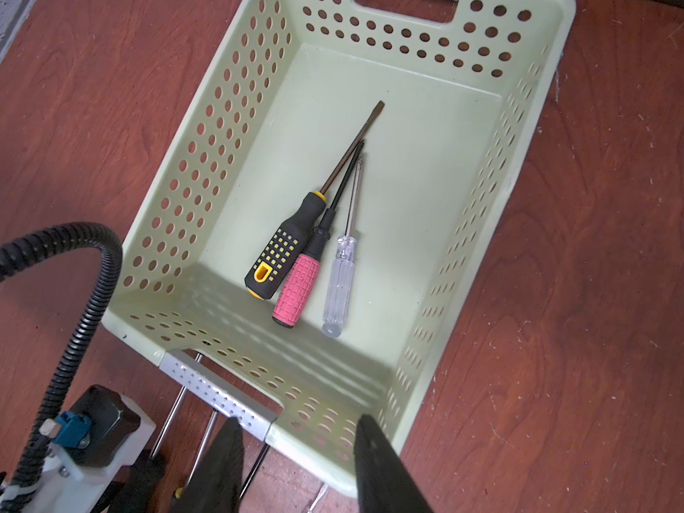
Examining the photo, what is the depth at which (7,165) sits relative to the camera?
13.22 inches

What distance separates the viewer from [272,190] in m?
0.29

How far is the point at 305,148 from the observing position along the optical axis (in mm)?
293

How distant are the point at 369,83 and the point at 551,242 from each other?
19.1 cm

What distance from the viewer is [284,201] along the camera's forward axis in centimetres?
28.7

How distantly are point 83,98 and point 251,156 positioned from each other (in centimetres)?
23.2

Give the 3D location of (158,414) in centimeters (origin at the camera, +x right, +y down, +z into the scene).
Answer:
(-16.2, 12.9, 26.9)

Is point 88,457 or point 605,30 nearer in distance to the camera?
point 88,457

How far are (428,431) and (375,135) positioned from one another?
0.22 m

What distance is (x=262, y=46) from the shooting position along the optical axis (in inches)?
10.34

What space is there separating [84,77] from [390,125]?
14.14 inches

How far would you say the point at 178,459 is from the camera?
26.0 centimetres

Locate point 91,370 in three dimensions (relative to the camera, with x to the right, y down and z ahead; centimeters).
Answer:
(-23.7, 10.1, 28.2)

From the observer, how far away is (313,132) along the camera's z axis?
0.964 ft

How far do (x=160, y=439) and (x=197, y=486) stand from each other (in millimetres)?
249

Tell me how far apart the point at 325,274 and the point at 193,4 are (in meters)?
0.32

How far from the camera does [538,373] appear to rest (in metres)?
0.25

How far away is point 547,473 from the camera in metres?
0.24

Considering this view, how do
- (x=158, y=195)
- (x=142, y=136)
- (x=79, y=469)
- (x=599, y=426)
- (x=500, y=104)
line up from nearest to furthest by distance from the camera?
(x=79, y=469), (x=158, y=195), (x=599, y=426), (x=500, y=104), (x=142, y=136)

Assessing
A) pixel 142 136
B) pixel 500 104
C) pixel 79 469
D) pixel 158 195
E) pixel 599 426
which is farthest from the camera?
pixel 142 136

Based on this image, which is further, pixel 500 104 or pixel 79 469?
pixel 500 104

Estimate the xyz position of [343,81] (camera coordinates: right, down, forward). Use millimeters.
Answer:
(-1, -150, 299)

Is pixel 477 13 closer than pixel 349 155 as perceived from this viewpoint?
Yes
